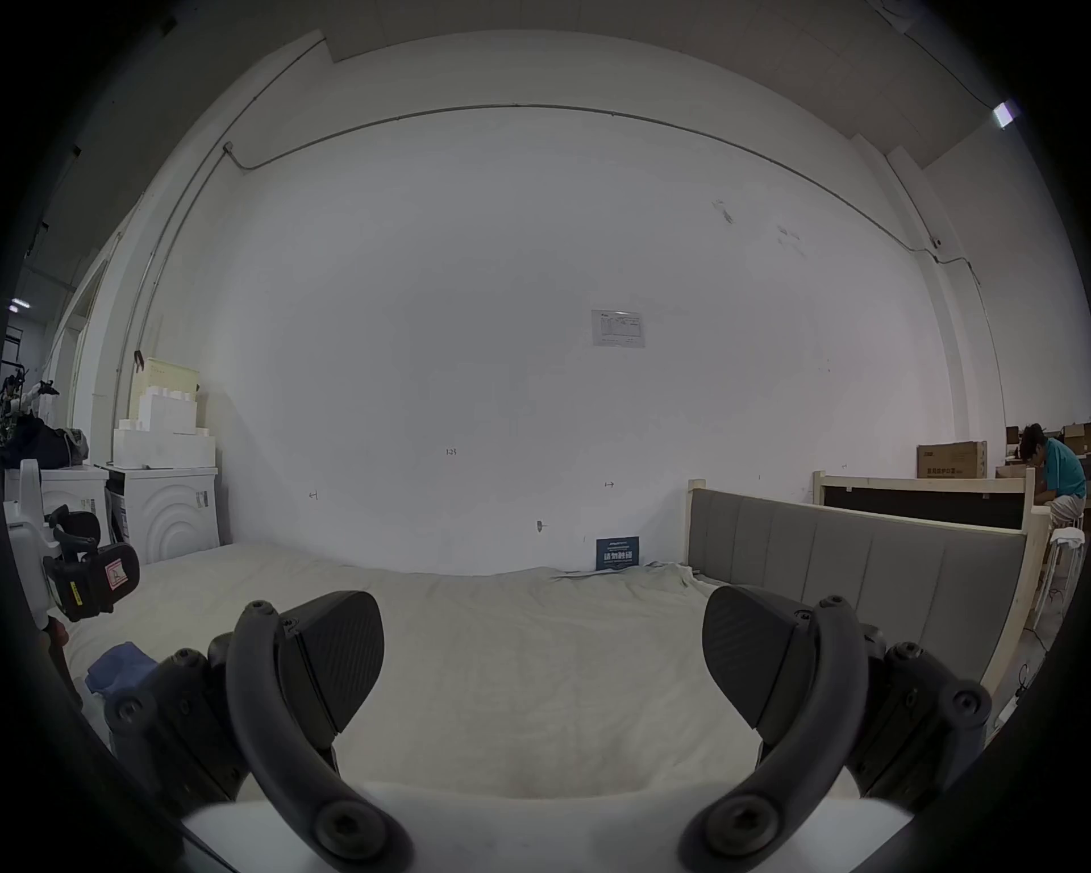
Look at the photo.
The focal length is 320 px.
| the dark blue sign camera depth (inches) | 47.7 |
